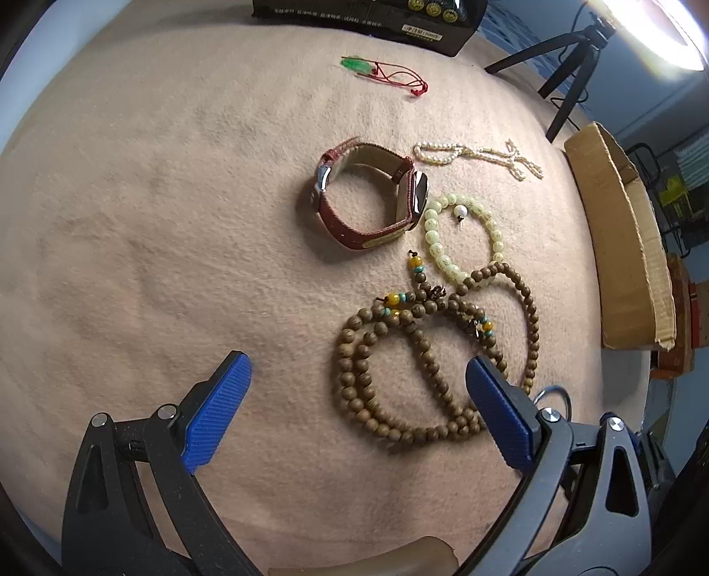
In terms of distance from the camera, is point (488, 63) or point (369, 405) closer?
point (369, 405)

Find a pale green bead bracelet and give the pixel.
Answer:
(465, 239)

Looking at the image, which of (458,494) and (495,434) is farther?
(458,494)

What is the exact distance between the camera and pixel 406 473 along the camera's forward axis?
114 mm

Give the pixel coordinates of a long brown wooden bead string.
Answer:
(426, 355)

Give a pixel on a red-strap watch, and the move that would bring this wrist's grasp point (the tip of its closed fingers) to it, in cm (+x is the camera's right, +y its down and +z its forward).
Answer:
[364, 195], offset (0.5, -8.1, 1.4)

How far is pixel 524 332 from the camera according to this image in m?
0.15

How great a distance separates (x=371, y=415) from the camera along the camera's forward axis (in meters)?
0.12

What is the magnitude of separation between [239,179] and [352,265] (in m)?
0.08

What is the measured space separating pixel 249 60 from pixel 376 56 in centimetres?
11.3

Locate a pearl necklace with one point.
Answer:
(481, 153)

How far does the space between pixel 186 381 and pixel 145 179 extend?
0.11m

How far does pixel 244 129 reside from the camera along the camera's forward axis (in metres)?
0.14

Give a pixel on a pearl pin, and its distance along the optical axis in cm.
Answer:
(461, 215), 15.7 cm

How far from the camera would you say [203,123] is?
0.427ft

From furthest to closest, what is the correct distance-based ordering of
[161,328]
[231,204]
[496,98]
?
[496,98]
[231,204]
[161,328]

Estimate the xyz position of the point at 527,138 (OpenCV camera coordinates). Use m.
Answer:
(0.178, -0.146, 0.214)

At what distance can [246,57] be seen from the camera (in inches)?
5.97

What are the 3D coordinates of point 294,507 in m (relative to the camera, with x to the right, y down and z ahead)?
(-0.030, 0.113, 0.098)

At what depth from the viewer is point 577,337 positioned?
0.548ft

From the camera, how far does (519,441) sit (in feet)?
0.20

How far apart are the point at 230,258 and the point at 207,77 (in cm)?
15.1
